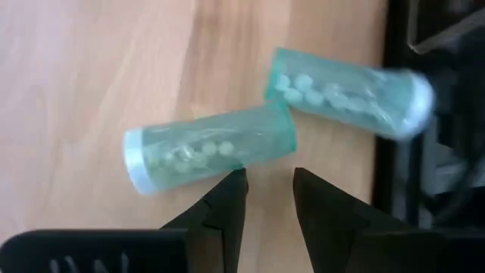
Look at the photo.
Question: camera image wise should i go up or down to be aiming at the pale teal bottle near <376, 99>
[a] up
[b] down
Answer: [a]

